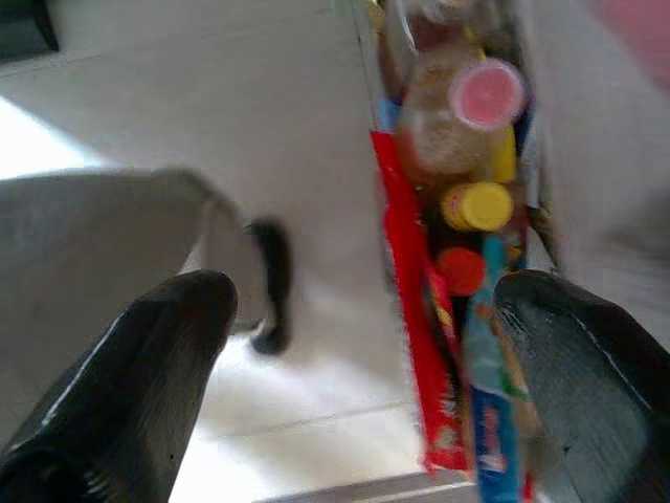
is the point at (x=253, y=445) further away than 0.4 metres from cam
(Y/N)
Y.

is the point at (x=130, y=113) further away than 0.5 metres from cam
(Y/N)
Y.

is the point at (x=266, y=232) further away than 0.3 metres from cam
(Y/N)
Y.

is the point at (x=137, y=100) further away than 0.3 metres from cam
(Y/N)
Y.

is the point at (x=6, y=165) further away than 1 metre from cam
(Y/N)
N.

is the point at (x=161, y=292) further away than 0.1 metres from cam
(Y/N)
N.

